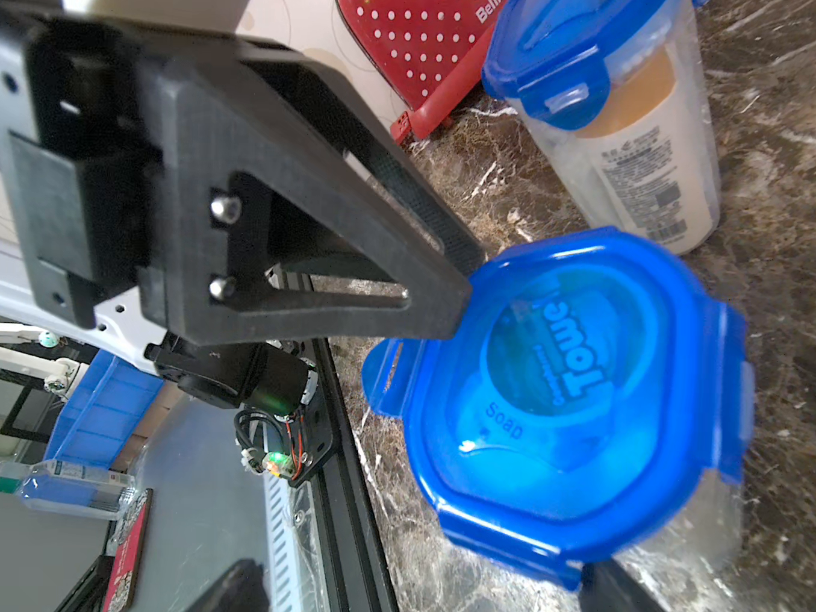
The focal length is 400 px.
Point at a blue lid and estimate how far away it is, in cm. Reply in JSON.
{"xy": [569, 414], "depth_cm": 9.8}
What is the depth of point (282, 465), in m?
0.394
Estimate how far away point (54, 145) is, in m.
0.085
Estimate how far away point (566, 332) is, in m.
0.108
